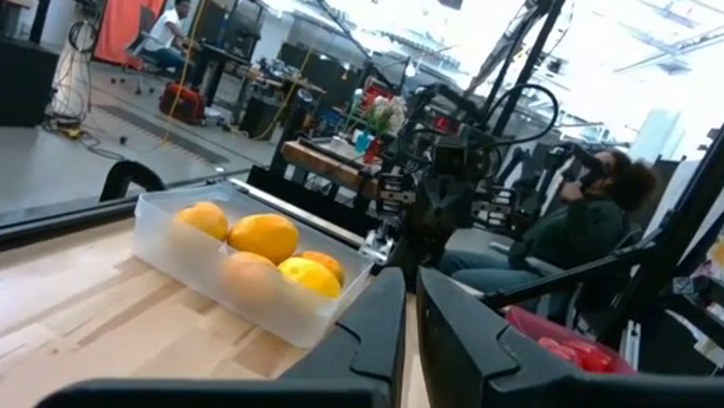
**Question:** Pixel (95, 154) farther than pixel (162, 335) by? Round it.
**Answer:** Depth difference is 2.9 m.

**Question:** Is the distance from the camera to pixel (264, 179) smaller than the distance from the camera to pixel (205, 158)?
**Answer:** Yes

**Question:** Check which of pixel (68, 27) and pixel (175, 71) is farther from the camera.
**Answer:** Farther: pixel (175, 71)

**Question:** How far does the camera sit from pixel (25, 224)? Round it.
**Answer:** Its depth is about 0.5 m.

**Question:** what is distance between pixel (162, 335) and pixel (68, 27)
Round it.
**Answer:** Straight line: 4.3 m.

